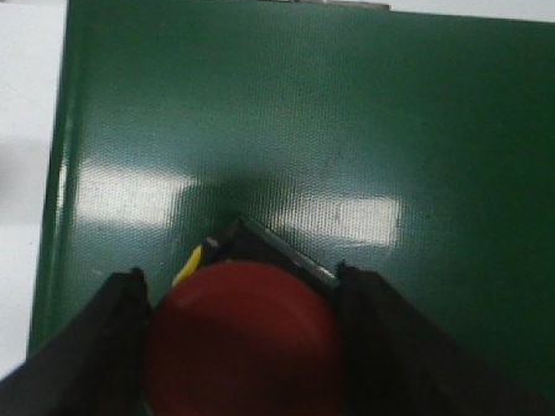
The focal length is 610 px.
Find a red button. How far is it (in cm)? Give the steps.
Position in the image: (244, 355)
Endpoints: (145, 367), (342, 367)
Size in pixels = 342 - 145 = 197 px
Actual size ≈ 3.7 cm
Depth = focal length × actual size / size in pixels = 610 × 3.7 / 197 = 11.5 cm
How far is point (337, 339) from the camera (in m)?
0.12
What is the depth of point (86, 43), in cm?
20.8
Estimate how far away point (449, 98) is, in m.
0.21
